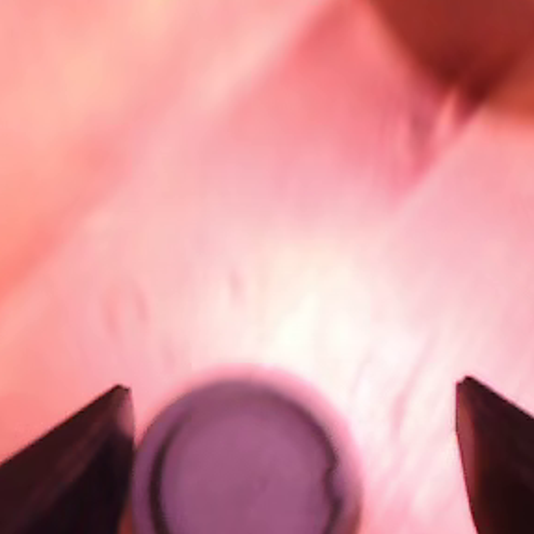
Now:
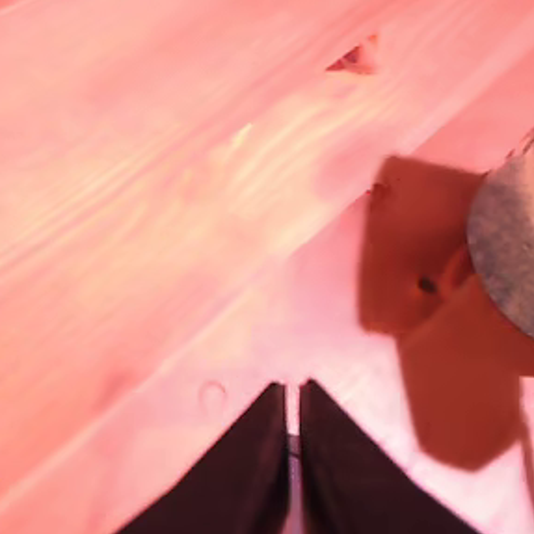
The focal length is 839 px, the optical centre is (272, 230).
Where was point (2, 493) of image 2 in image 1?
out of view
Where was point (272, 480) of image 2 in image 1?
on the gripper
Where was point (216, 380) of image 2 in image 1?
[126, 275]
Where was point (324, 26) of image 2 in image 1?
out of view
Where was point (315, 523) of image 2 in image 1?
on the gripper
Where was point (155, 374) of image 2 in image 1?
[30, 273]
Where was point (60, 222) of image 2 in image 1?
out of view
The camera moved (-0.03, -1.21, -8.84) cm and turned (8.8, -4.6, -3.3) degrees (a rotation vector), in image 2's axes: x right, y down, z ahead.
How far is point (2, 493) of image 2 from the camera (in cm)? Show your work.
Same point in image 1: out of view, so can't triangulate
Depth by eye ≈ 23.4 cm
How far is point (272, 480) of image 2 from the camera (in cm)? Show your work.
Same point in image 1: it moves with the camera, so can't triangulate
Depth by eye ≈ 10.5 cm
